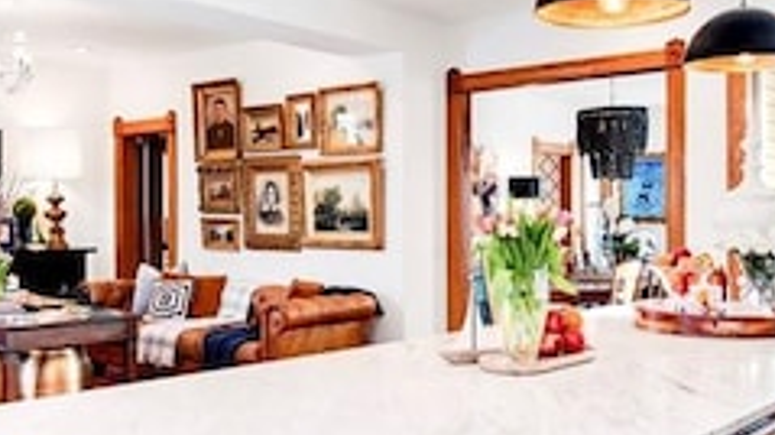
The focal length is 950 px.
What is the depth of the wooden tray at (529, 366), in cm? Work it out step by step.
Endpoints: (475, 364), (593, 360)
True size ≈ 30.2 cm
Apparent size = √((593 - 475)² + (364 - 360)²) = 118 px
Distance = focal length × true size / apparent size = 950 × 30.2 / 118 = 243.1 cm
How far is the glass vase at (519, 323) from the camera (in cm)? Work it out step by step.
Endpoints: (529, 273), (528, 365)
True size ≈ 22.9 cm
Apparent size = √((529 - 528)² + (365 - 273)²) = 92 px
Distance = focal length × true size / apparent size = 950 × 22.9 / 92 = 236.5 cm
